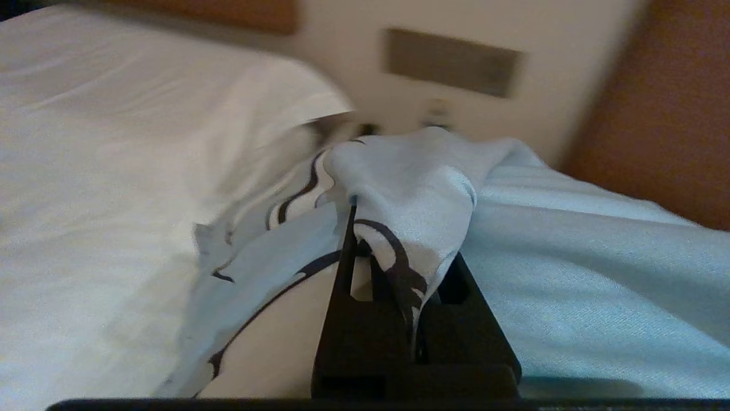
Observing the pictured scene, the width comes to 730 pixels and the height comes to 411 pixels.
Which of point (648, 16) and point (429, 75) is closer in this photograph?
point (648, 16)

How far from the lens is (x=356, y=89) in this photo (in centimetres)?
87.4

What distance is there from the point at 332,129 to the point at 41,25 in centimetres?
73.9

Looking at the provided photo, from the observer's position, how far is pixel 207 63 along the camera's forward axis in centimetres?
79.1

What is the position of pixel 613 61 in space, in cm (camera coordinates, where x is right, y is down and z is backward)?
(40.8, -23.8, -59.1)

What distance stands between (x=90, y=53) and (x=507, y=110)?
0.909 meters

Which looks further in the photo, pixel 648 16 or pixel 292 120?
pixel 292 120

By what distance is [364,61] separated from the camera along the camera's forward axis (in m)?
0.815

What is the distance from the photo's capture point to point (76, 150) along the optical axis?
635 mm

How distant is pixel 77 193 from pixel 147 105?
0.198 metres

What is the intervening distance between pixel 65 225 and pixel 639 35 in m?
0.947

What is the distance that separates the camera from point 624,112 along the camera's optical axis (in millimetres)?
577

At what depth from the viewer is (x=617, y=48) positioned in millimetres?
578

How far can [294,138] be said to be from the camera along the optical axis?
0.818m

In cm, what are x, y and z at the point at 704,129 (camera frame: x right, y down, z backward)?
(50.3, -11.5, -53.3)

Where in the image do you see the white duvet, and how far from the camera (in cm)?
(85, 170), 63.9 cm

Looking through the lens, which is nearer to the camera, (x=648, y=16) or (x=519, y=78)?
(x=648, y=16)

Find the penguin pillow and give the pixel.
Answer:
(570, 273)

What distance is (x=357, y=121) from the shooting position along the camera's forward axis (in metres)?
0.940
